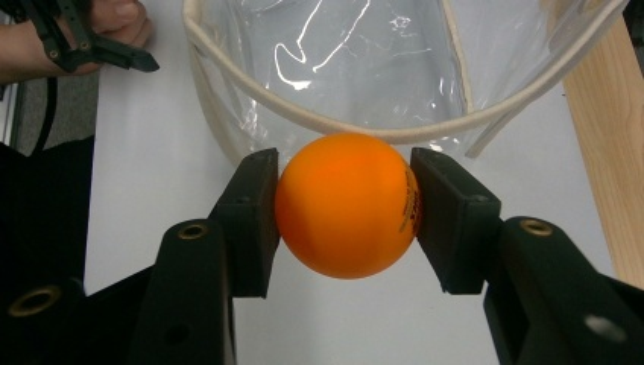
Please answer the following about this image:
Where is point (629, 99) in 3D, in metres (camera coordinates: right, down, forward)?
(0.330, -0.089, 0.352)

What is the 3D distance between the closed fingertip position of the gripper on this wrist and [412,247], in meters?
0.220

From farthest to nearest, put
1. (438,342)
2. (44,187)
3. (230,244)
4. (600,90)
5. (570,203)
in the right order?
1. (44,187)
2. (600,90)
3. (570,203)
4. (438,342)
5. (230,244)

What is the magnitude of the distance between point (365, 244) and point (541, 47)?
381 millimetres

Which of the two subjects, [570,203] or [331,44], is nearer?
[570,203]

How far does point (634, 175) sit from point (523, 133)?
122 millimetres

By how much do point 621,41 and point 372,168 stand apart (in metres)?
0.453

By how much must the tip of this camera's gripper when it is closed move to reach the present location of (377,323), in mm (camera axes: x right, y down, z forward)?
(42, 121, 185)

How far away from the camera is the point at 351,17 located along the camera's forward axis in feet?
1.209

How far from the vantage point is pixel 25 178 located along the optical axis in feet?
1.585

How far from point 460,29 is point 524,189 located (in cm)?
18.2

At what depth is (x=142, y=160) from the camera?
0.344 meters

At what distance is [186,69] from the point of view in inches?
14.40

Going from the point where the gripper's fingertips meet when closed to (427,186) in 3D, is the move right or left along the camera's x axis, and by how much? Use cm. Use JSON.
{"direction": "right", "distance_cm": 2.2}

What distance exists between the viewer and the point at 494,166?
0.324 m

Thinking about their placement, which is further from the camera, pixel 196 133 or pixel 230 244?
pixel 196 133

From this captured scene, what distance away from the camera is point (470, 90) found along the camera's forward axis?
338mm

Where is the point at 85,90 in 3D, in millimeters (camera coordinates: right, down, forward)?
(-848, -330, 1179)

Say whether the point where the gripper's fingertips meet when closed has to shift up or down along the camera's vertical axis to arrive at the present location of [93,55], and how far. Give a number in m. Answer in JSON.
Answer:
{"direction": "up", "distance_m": 0.105}

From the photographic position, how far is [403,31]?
0.362 meters

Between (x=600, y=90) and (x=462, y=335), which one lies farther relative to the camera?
(x=600, y=90)

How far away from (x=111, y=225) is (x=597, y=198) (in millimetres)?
490

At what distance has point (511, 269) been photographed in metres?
0.066

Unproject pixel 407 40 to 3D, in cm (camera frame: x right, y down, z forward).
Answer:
(9.4, -15.5, 35.9)

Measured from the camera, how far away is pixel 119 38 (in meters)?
0.315

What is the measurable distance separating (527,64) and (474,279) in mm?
353

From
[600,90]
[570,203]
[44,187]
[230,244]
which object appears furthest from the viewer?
[44,187]
